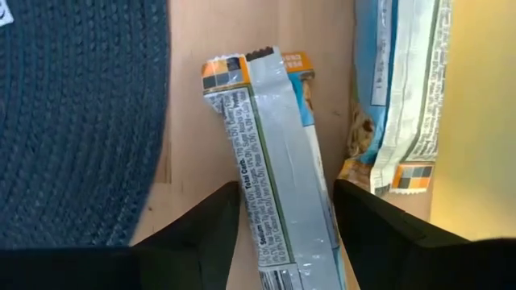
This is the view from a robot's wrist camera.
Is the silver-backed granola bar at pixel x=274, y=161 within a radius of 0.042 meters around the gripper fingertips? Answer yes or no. Yes.
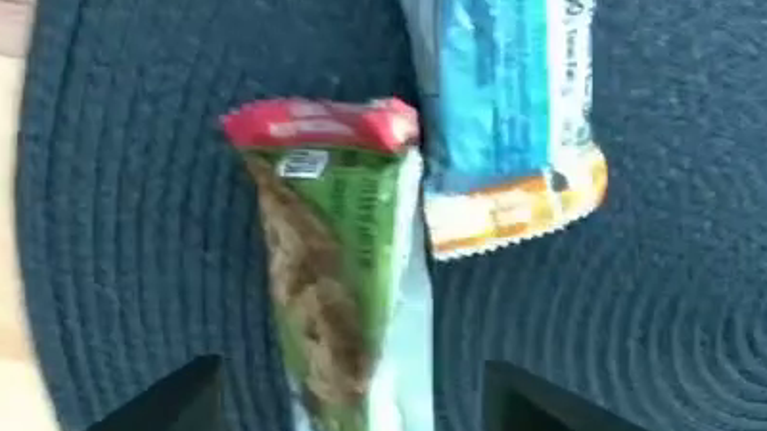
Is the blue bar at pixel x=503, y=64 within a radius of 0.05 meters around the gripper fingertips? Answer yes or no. No.
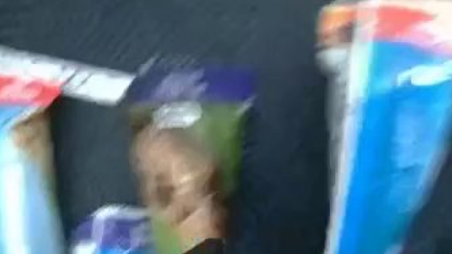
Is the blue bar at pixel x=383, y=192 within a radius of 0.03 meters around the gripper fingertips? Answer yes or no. Yes.
